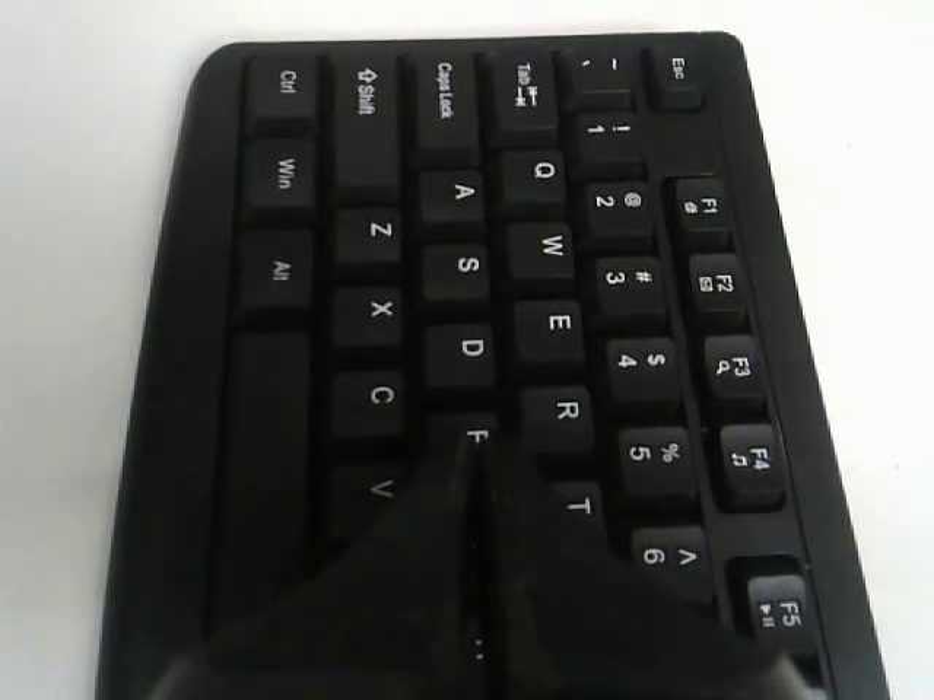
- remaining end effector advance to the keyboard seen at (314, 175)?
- 6.4 cm
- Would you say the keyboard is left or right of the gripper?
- left
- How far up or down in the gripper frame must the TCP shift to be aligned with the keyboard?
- 4.7 cm up
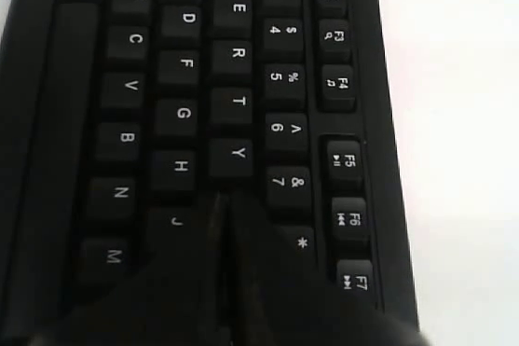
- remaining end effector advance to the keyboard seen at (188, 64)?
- 6.0 cm
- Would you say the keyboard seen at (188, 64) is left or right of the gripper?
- left
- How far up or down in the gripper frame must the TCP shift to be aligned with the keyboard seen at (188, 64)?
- 3.4 cm up
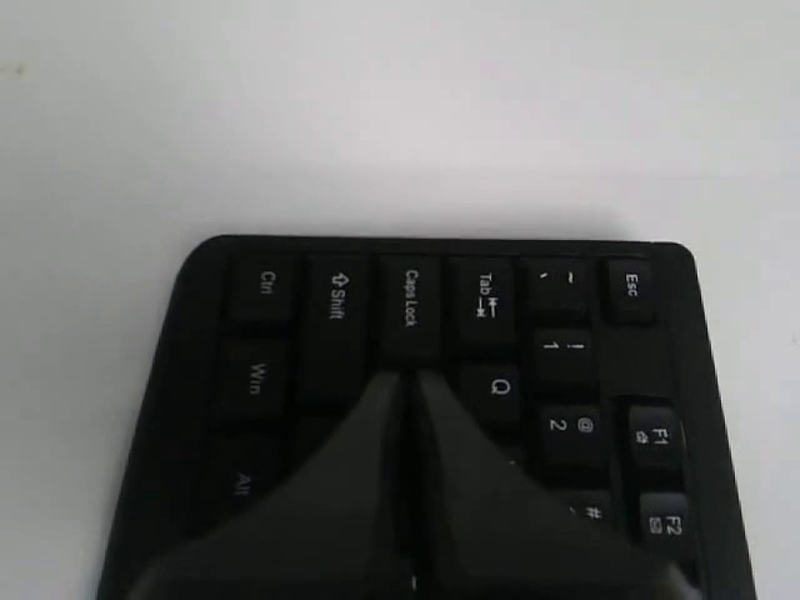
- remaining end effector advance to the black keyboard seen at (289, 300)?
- 4.4 cm
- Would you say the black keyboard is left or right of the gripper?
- left
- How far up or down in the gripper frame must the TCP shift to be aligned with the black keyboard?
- 1.3 cm up
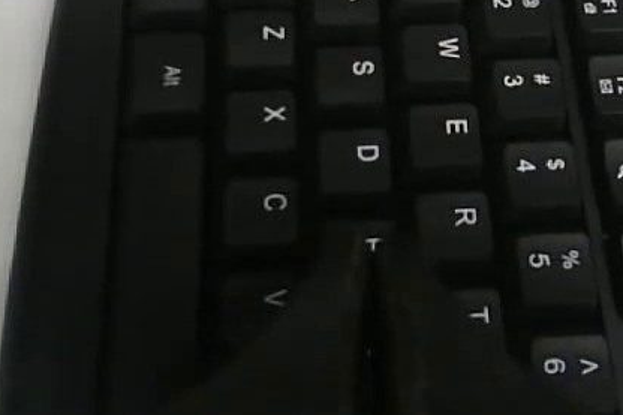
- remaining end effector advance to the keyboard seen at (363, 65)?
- 5.1 cm
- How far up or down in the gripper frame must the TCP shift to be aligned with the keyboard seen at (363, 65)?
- 2.9 cm up
